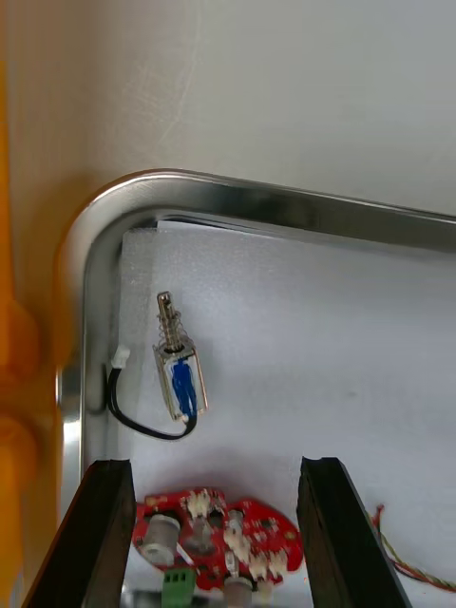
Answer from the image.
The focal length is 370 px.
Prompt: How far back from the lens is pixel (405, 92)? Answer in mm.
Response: Close to 132 millimeters.

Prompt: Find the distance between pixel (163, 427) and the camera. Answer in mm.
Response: Maybe 176 millimeters.

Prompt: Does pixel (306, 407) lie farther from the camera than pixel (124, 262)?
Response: yep

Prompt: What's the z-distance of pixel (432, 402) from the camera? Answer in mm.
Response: Somewhere near 175 millimeters.

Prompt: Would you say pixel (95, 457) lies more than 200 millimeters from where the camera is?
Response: nope

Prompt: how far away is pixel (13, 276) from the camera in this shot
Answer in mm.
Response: Somewhere near 152 millimeters.

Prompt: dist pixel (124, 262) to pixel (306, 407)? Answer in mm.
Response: 105 millimeters

